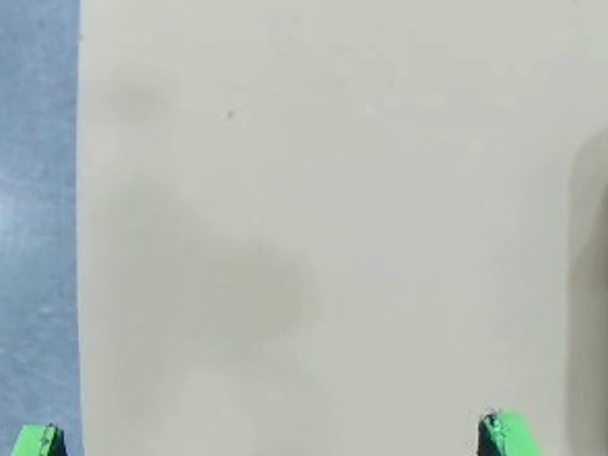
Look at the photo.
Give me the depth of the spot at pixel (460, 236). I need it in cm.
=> The spot at pixel (460, 236) sits about 36.2 cm away.
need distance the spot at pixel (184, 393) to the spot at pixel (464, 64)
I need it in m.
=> Somewhere around 0.214 m.
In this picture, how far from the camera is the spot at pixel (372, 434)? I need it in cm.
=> About 37.1 cm.
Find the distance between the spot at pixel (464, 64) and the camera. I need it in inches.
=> About 13.9 in.
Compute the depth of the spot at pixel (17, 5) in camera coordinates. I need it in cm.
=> Approximately 117.5 cm.
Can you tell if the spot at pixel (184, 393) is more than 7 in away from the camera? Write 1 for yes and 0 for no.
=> 1
